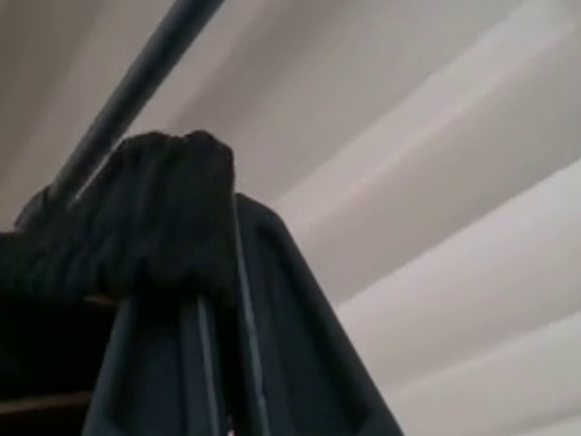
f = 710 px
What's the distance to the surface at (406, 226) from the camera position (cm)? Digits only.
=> 74.4
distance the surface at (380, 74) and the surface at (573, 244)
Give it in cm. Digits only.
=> 25.9
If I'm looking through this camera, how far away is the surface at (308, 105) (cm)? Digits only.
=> 65.3
